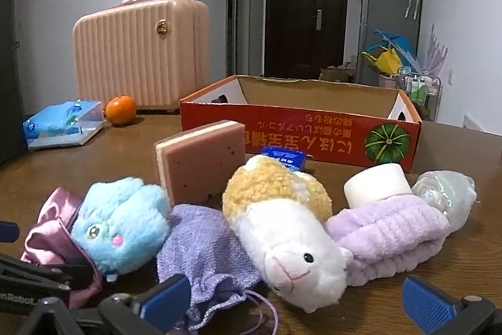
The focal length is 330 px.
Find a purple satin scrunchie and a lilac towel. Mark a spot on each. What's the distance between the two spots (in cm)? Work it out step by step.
Purple satin scrunchie: at (49, 245), depth ≈ 18.2 cm
Lilac towel: at (390, 235), depth ≈ 22.8 cm
Offset in the image plane ≈ 24.4 cm
Depth offset = 22.8 - 18.2 = 4.6 cm
Total distance = √(offset in the image plane² + depth offset²) = √(24.4² + 4.6²) = 24.8 cm
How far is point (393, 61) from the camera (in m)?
2.41
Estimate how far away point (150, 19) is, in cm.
50.6
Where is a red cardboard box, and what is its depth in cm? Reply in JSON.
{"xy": [349, 124], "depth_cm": 39.5}
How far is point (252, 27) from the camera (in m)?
3.87
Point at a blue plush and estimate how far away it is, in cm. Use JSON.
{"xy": [122, 227], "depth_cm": 21.3}
